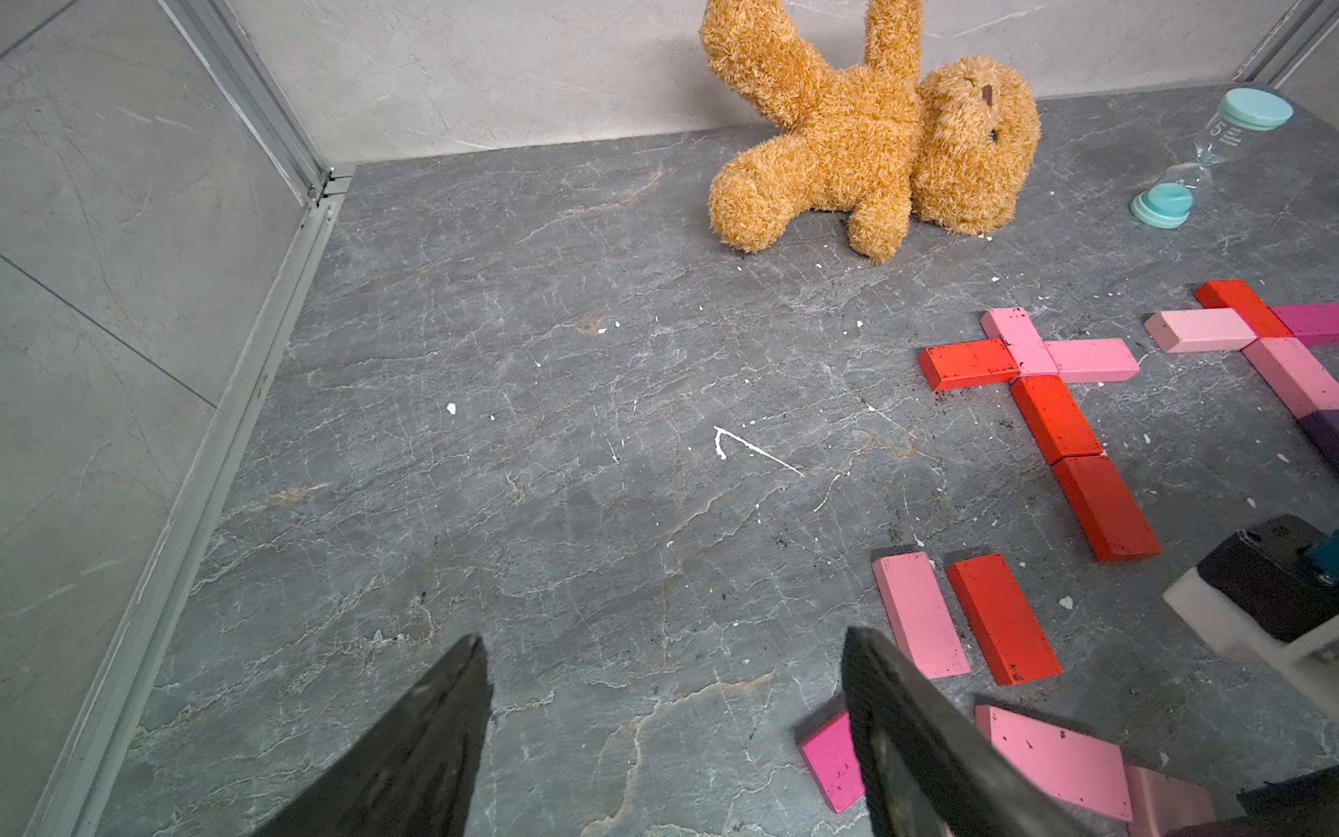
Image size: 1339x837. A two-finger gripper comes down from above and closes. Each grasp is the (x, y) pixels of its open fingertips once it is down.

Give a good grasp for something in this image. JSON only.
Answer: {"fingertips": [[1014, 446], [1083, 398]]}

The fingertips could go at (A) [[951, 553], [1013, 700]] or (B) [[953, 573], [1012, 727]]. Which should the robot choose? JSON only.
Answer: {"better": "A", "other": "finger_hits_object"}

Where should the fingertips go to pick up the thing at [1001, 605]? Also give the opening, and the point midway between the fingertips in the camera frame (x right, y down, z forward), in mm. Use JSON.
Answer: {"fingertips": [[965, 546], [1033, 703]], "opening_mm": 79, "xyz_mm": [189, 117, 268]}

